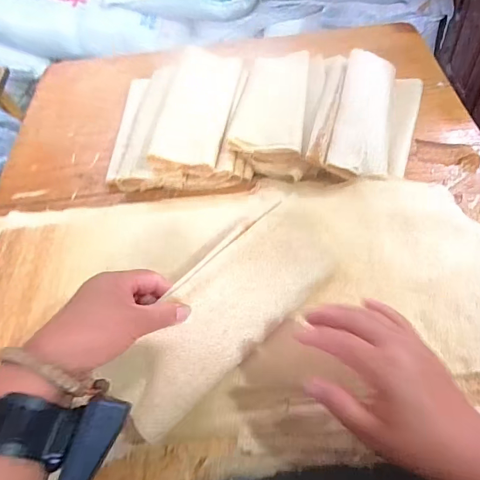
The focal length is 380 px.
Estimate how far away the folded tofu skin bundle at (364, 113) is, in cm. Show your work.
Opposite edges: (379, 56), (353, 175)
Real span ≈ 19.3 cm
Span in pixels = √((379 − 353)² + (175 − 56)²) = 122 px
Depth = focal length × real span / span in pixels = 380 × 19.3 / 122 = 60.1 cm
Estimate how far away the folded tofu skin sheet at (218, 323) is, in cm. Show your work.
Opposite edges: (129, 421), (315, 242)
Real span ≈ 27.0 cm
Span in pixels = √((315 − 129)² + (421 − 242)²) = 258 px
Depth = focal length × real span / span in pixels = 380 × 27.0 / 258 = 39.8 cm
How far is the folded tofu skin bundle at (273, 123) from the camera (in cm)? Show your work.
Opposite edges: (269, 57), (269, 176)
Real span ≈ 19.8 cm
Span in pixels = 176 − 57 = 119 px
Depth = focal length × real span / span in pixels = 380 × 19.8 / 119 = 63.2 cm
